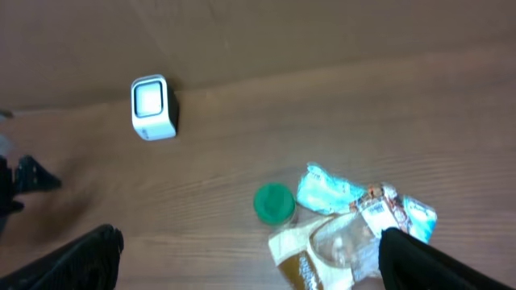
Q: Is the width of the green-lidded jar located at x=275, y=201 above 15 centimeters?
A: nope
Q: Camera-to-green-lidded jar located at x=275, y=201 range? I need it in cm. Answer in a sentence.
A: The estimated depth of the green-lidded jar located at x=275, y=201 from the camera is 41.3 centimeters.
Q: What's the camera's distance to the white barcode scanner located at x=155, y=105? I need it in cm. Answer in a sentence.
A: The camera sees the white barcode scanner located at x=155, y=105 at a depth of 58.9 centimeters.
